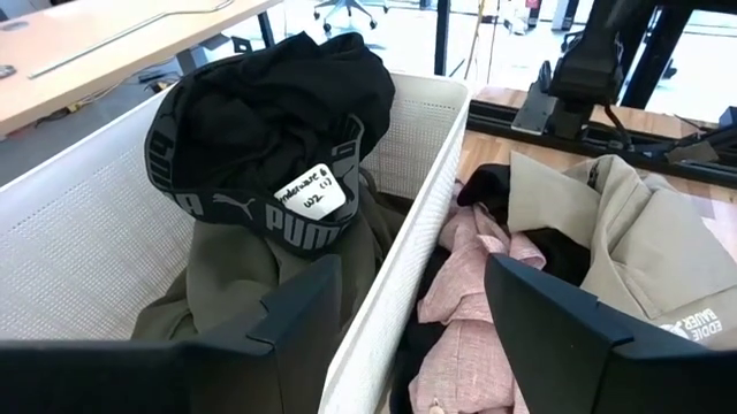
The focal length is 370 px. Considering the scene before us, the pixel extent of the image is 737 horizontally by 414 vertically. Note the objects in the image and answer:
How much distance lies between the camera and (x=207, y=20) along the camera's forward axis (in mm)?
1111

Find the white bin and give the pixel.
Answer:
(396,276)

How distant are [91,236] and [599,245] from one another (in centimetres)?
42.9

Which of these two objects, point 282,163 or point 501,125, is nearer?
point 282,163

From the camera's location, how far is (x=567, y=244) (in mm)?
315

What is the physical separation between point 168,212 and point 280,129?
0.632ft

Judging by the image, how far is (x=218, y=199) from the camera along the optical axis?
0.900ft

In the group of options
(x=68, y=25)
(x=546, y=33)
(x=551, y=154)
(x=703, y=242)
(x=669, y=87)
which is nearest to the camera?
(x=703, y=242)

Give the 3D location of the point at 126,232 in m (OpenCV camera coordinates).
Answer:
(-0.243, 0.022, 0.365)

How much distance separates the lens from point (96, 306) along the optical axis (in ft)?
1.15

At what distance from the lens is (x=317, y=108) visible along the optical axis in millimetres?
302

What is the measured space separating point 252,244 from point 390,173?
0.20 m

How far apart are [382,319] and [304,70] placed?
196mm

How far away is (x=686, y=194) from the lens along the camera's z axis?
588 mm

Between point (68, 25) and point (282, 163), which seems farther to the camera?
point (68, 25)

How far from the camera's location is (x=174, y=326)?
283 millimetres

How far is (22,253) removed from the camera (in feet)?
0.94

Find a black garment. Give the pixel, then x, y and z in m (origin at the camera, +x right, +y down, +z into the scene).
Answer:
(276,109), at (-0.075, -0.080, 0.295)

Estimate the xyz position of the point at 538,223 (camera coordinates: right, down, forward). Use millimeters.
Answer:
(145, 12, 323)
